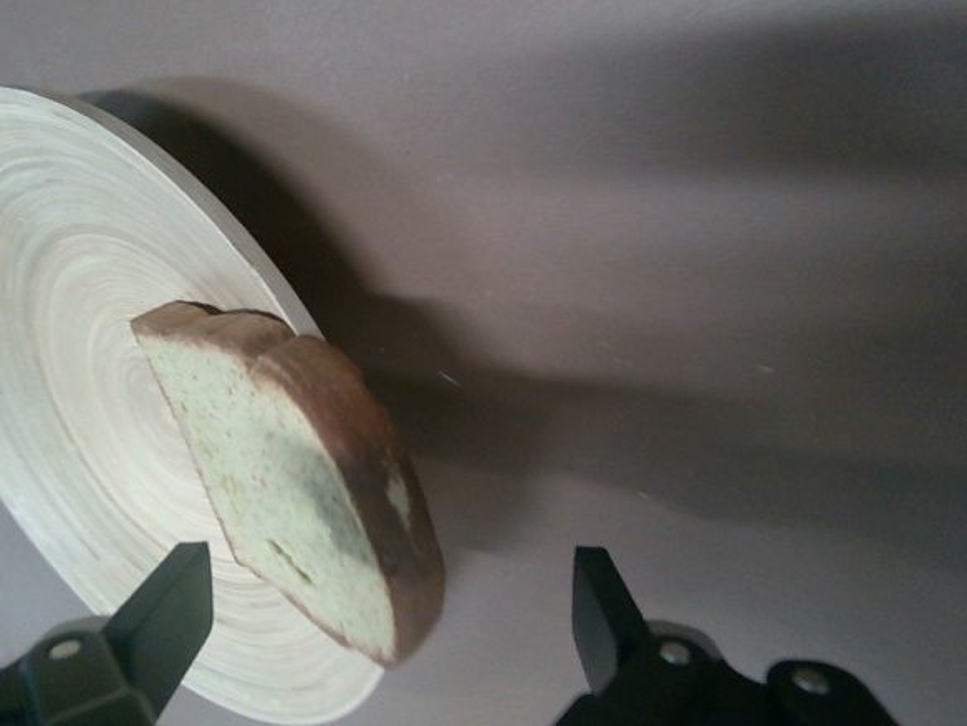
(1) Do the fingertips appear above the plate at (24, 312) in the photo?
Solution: no
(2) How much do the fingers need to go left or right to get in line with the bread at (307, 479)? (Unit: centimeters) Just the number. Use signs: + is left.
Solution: +2.6
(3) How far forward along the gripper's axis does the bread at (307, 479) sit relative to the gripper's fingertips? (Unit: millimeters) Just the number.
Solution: 13
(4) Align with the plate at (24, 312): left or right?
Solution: left
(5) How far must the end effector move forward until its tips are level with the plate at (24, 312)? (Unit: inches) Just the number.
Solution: 6.1
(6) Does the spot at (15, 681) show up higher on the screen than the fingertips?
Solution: no
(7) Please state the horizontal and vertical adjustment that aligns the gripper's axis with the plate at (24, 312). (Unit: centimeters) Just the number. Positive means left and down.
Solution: [+19.1, -5.1]
